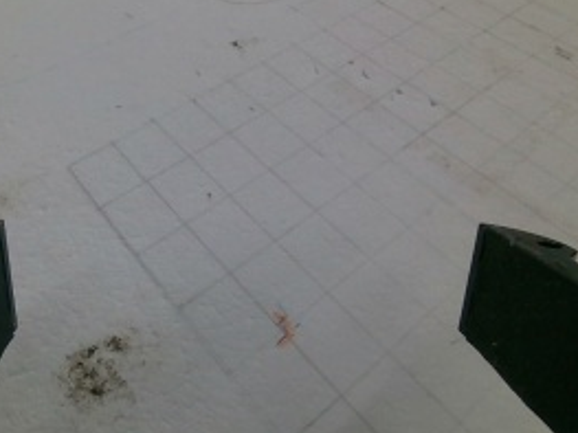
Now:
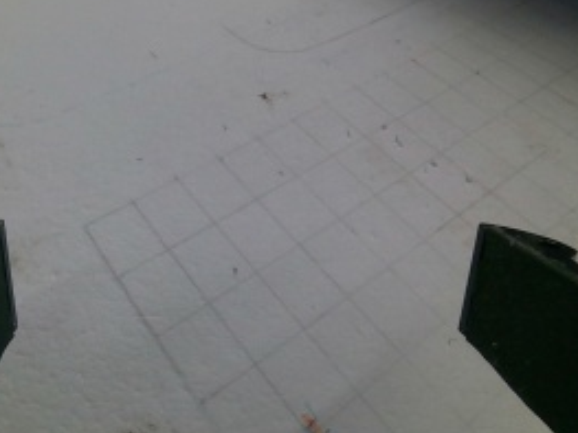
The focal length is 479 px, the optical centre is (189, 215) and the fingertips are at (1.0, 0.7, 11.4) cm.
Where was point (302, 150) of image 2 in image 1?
[271, 88]
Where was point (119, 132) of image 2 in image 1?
[98, 85]
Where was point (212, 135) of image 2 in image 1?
[186, 81]
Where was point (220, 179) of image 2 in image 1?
[194, 118]
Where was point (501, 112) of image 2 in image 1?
[465, 42]
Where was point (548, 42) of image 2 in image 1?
out of view
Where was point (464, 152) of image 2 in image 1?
[429, 79]
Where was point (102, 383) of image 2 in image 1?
[87, 297]
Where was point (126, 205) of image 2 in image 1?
[106, 146]
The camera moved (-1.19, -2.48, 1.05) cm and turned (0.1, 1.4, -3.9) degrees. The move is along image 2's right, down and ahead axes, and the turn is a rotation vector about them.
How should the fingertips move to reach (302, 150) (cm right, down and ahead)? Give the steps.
Same point in image 1: (271, 88)
Lens distortion: small
With the camera's turn undone = (271, 88) rotated by (-0.1, -1.4, 3.9) degrees = (267, 95)
Disparity in y = 95 - 150 = -55 px
Pixels from centre = 95 - 215 = -120 px
Depth = (focal length * move down - pixels from centre * move ahead) / disparity = (479 * (-2.48) - (-120) * 1.05) / (-55) = (-1187.92 - (-126)) / (-55) = -1061.92 / (-55) = 19.3 cm
Right of the camera = (x - centre x) * depth / focal length = (302 - 189) * 19.3 / 479 = 4.6 cm
Down from the camera = (y - centre y) * depth / focal length = (150 - 215) * 19.3 / 479 = -2.6 cm
Offset = (right, down, depth) - fingertips = (4.6, -2.6, 19.3) - (1.0, 0.7, 11.4) = (3.6, -3.3, 7.9) cm
Is that point where the fingertips would close? no
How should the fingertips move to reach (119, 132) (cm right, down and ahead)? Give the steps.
Same point in image 1: (98, 85)
Lens distortion: small
With the camera's turn undone = (98, 85) rotated by (-0.1, -1.4, 3.9) degrees = (95, 79)
Disparity in y = 79 - 132 = -53 px
Pixels from centre = 79 - 215 = -136 px
Depth = (focal length * move down - pixels from centre * move ahead) / disparity = (479 * (-2.48) - (-136) * 1.05) / (-53) = (-1187.92 - (-142.8)) / (-53) = -1045.12 / (-53) = 19.7 cm
Right of the camera = (x - centre x) * depth / focal length = (119 - 189) * 19.7 / 479 = -2.9 cm
Down from the camera = (y - centre y) * depth / focal length = (132 - 215) * 19.7 / 479 = -3.4 cm
Offset = (right, down, depth) - fingertips = (-2.9, -3.4, 19.7) - (1.0, 0.7, 11.4) = (-3.9, -4.1, 8.3) cm
Is that point where the fingertips would close? no
